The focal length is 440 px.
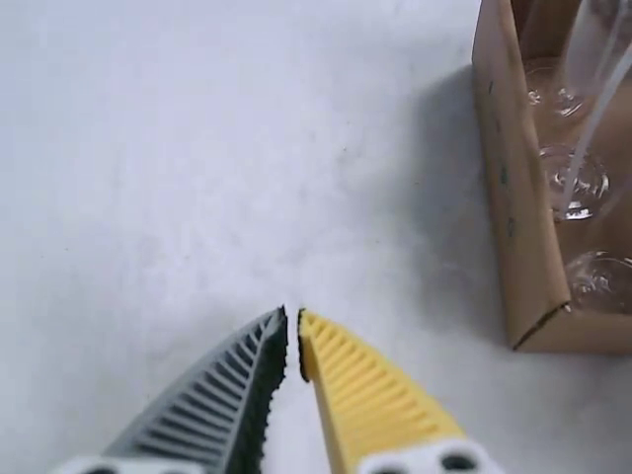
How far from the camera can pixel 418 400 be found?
9.4cm

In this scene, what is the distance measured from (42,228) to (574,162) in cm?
23.6

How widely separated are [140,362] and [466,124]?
0.584ft

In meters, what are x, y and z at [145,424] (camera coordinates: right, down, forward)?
(-0.033, 0.036, 0.086)

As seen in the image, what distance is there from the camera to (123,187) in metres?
0.216

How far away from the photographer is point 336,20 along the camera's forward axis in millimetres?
255

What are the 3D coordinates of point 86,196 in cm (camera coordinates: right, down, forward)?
(-11.2, -2.0, 21.6)

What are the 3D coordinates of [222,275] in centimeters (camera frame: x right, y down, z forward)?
(-4.1, 1.6, 19.0)

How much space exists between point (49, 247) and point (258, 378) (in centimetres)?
15.1

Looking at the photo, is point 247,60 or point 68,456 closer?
point 68,456

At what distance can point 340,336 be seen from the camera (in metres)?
0.119

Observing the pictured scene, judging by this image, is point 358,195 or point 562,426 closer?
point 562,426

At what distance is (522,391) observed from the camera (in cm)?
15.8

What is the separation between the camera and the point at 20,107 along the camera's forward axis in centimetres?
24.9

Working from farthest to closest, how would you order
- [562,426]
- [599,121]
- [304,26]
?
[304,26] → [599,121] → [562,426]

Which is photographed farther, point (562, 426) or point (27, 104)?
point (27, 104)

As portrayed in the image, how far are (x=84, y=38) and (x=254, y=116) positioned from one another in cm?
13.0

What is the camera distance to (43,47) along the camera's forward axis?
270 mm

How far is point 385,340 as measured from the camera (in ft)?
0.560

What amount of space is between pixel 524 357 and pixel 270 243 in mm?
109

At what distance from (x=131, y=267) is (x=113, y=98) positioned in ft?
0.347

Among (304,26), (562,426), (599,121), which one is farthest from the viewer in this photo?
(304,26)

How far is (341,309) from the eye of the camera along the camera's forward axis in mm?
178
